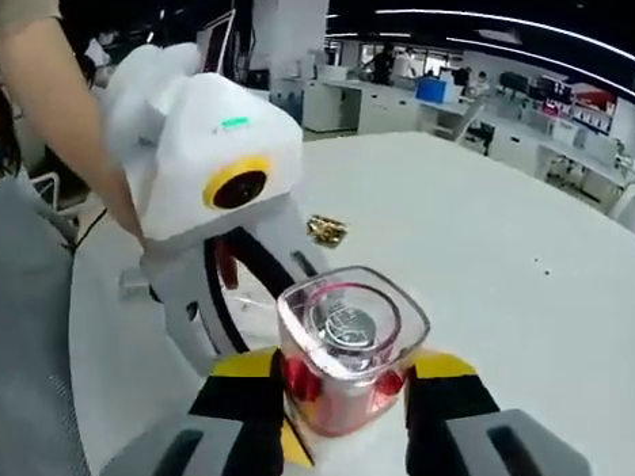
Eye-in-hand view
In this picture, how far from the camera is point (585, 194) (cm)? 279 centimetres
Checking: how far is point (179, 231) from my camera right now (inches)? 4 inches
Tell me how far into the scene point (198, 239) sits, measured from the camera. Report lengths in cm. 12 centimetres
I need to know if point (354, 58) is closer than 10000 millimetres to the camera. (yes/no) yes
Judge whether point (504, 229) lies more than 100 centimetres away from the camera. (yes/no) no
